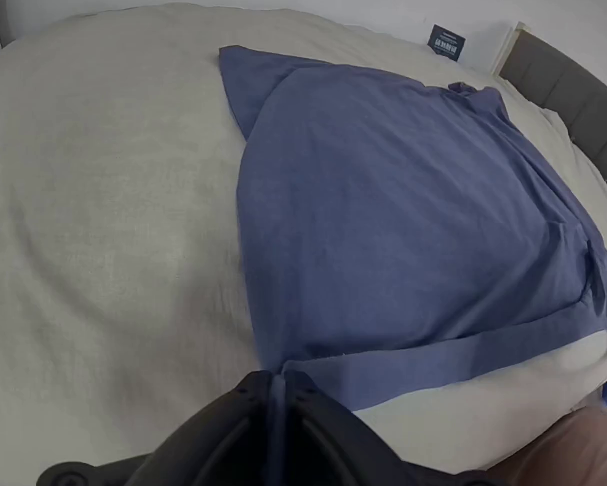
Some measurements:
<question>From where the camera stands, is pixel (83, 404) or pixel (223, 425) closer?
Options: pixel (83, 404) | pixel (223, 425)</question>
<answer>pixel (223, 425)</answer>
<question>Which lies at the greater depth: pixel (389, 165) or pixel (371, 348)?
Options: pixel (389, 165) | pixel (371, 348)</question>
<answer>pixel (389, 165)</answer>
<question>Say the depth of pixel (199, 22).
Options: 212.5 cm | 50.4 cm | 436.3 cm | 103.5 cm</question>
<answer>50.4 cm</answer>
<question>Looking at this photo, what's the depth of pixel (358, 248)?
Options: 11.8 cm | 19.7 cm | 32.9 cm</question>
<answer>19.7 cm</answer>
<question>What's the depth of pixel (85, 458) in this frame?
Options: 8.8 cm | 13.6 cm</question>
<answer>8.8 cm</answer>
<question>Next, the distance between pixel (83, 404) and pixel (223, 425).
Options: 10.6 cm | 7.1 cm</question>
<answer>10.6 cm</answer>
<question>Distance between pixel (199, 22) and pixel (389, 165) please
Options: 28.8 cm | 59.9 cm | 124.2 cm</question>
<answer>59.9 cm</answer>
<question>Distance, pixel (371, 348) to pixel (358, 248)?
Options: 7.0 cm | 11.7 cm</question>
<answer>7.0 cm</answer>
